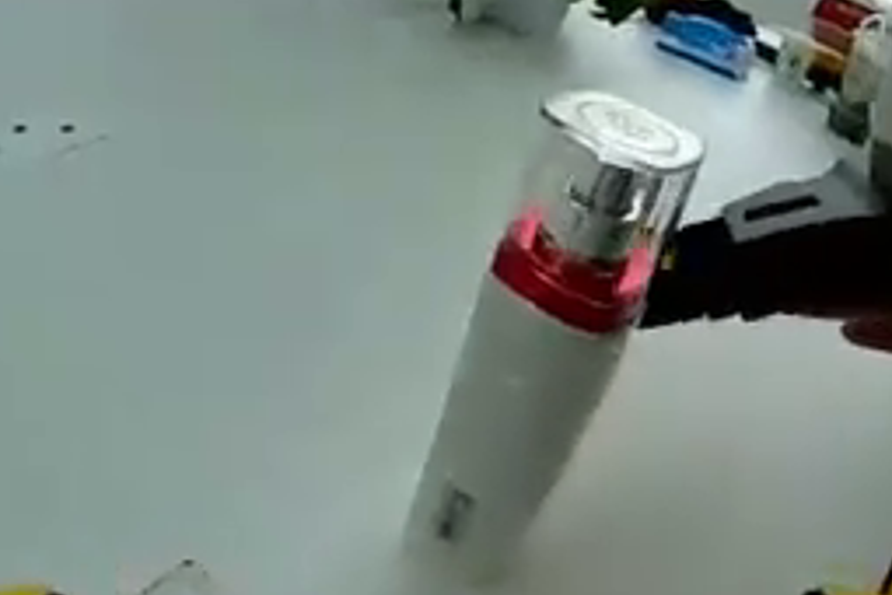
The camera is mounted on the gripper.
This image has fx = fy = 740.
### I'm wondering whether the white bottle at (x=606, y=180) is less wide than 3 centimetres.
no

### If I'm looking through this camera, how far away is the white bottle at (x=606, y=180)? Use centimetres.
~16.9 centimetres

